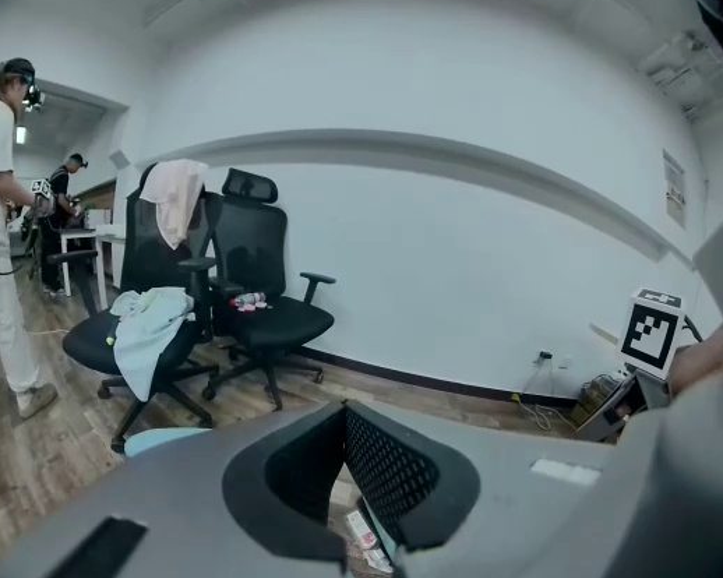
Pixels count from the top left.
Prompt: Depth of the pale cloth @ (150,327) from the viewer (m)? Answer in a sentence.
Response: Relative to the camera, the pale cloth @ (150,327) sits at a depth of 0.509 metres.

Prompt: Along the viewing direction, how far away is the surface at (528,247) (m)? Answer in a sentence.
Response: The distance from the camera to the surface at (528,247) is 1.090 metres.

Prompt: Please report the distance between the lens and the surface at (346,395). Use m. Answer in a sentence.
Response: The image puts the surface at (346,395) at a depth of 1.149 metres.

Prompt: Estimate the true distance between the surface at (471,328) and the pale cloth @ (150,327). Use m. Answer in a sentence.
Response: As the crow flies, the surface at (471,328) to the pale cloth @ (150,327) is 1.573 metres.

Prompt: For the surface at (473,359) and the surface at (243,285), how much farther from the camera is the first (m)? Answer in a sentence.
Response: The range offset of the surface at (473,359) beyond the surface at (243,285) is 0.213 metres.

